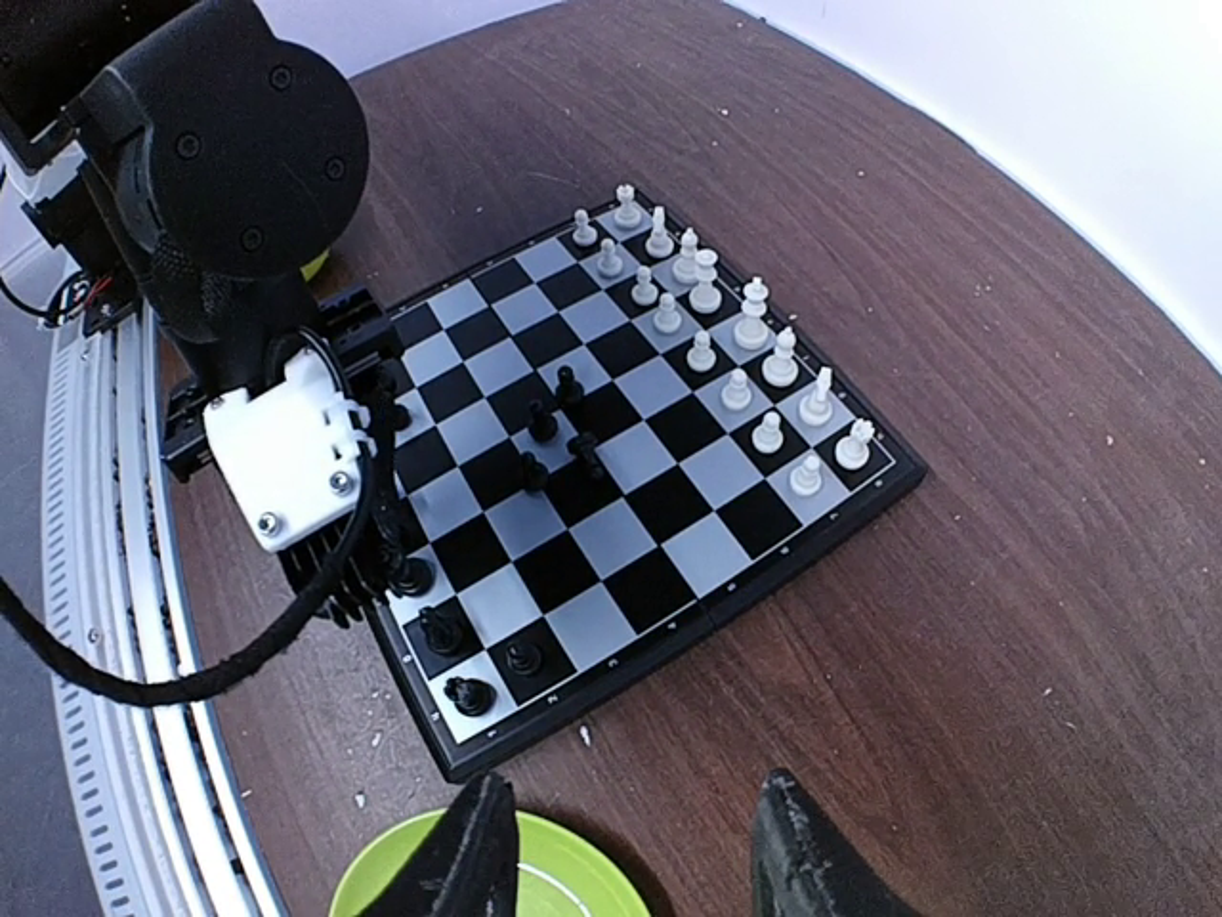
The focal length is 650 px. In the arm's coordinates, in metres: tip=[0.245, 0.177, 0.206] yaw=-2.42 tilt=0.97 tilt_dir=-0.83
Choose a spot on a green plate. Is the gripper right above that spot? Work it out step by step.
Green plate: at (566, 877)
Going straight down, the gripper lands at: (648, 809)
Error right in the image ≈ -0.037 m
Error up in the image ≈ -0.031 m
Image right, in the arm's axes = (cos(yaw), sin(yaw)) = (cos(-2.42), sin(-2.42)) = (-0.751, -0.661)
Image up, in the arm's axes = (-sin(yaw), cos(yaw)) = (0.661, -0.751)
Move = error right × image right + error up × image up = -0.037 × (-0.751, -0.661) + (-0.031) × (0.661, -0.751) = (0.007, 0.048) m
New position = tip + move = (0.245, 0.177) + (0.007, 0.048) = (0.252, 0.225) m
Length of the move = √(0.007² + 0.048²) = 0.049 m
Lined up (within 0.02 m)? 0.049 ≥ 0.02, so no
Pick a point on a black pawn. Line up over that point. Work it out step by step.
Black pawn: at (472, 696)
Going straight down, the gripper lands at: (648, 809)
Error right in the image ≈ -0.076 m
Error up in the image ≈ 0.048 m
Image right, in the arm's axes = (cos(yaw), sin(yaw)) = (cos(-2.42), sin(-2.42)) = (-0.751, -0.661)
Image up, in the arm's axes = (-sin(yaw), cos(yaw)) = (0.661, -0.751)
Move = error right × image right + error up × image up = -0.076 × (-0.751, -0.661) + 0.048 × (0.661, -0.751) = (0.089, 0.014) m
New position = tip + move = (0.245, 0.177) + (0.089, 0.014) = (0.334, 0.191) m
Length of the move = √(0.089² + 0.014²) = 0.090 m
Already lined up (within 0.02 m)? 0.090 ≥ 0.02, so no
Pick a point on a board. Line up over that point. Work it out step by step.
Board: at (617, 572)
Going straight down, the gripper lands at: (648, 809)
Error right in the image ≈ -0.012 m
Error up in the image ≈ 0.109 m
Image right, in the arm's axes = (cos(yaw), sin(yaw)) = (cos(-2.42), sin(-2.42)) = (-0.751, -0.661)
Image up, in the arm's axes = (-sin(yaw), cos(yaw)) = (0.661, -0.751)
Move = error right × image right + error up × image up = -0.012 × (-0.751, -0.661) + 0.109 × (0.661, -0.751) = (0.081, -0.074) m
New position = tip + move = (0.245, 0.177) + (0.081, -0.074) = (0.326, 0.103) m
Length of the move = √(0.081² + (-0.074)²) = 0.110 m
Already lined up (within 0.02 m)? 0.110 ≥ 0.02, so no
